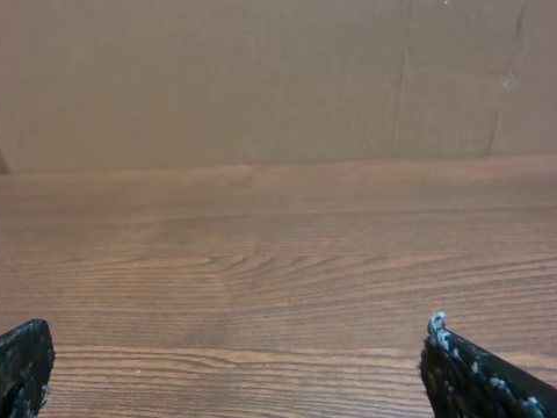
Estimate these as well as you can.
- checking depth order, the spot at [286, 210] or the spot at [493, 103] nearer the camera?
- the spot at [286, 210]
- checking depth order, the spot at [554, 344] or the spot at [501, 232] nearer the camera?
- the spot at [554, 344]
- checking depth order, the spot at [130, 303] or the spot at [259, 78] nearer the camera?
- the spot at [130, 303]
- Could you tell me how far apart the spot at [501, 232] and the spot at [286, 210] really are?
- 0.241 m
- Give me the direct distance from the spot at [78, 164] to the spot at [493, 103].
- 0.674 m
